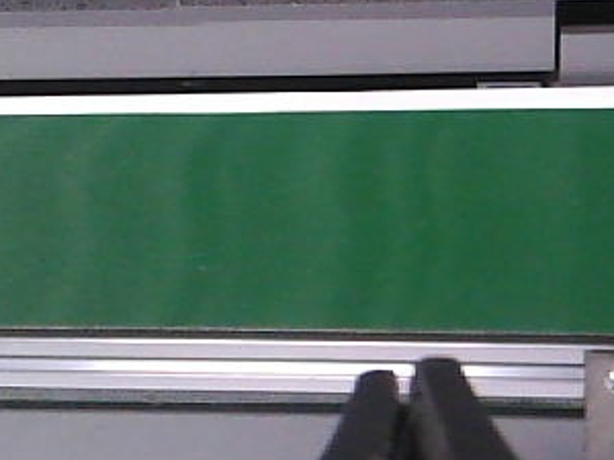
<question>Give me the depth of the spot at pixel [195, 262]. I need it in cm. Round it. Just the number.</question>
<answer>34</answer>
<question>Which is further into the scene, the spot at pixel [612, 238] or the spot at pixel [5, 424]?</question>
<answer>spot at pixel [5, 424]</answer>
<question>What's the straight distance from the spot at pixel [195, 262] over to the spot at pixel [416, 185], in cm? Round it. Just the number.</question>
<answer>9</answer>
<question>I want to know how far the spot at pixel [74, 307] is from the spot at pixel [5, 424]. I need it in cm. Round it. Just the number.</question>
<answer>9</answer>
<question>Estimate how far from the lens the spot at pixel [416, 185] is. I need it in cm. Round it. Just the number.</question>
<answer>37</answer>
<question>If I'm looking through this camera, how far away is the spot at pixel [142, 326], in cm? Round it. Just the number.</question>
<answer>31</answer>
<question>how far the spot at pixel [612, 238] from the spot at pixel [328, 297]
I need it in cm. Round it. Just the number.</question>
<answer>10</answer>
